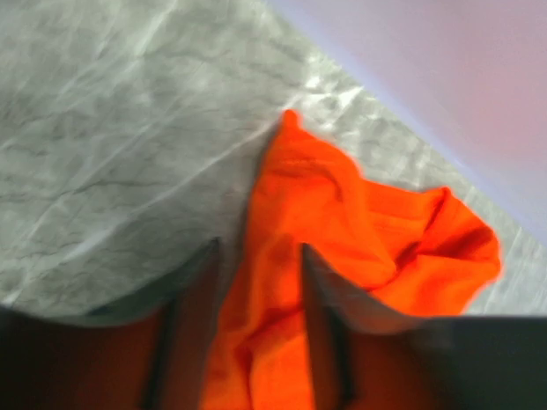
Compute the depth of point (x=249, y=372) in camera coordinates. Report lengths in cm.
About 16.0 cm.
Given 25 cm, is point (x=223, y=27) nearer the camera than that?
yep
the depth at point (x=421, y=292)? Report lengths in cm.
Roughly 22.9 cm from the viewpoint.
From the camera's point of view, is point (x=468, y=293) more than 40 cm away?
nope
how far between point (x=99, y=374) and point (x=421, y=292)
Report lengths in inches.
About 8.6 in.
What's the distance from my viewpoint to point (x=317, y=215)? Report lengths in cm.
It's about 16.2 cm away.
